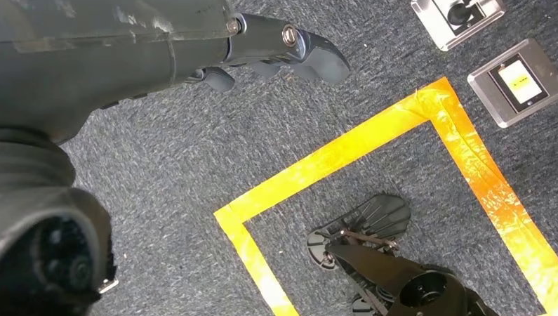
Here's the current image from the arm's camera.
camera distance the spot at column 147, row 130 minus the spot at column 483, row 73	23.3 centimetres.
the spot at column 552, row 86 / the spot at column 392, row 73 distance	24.3 centimetres.
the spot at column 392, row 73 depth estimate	56.8 centimetres.
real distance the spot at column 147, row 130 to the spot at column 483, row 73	72.0 centimetres.
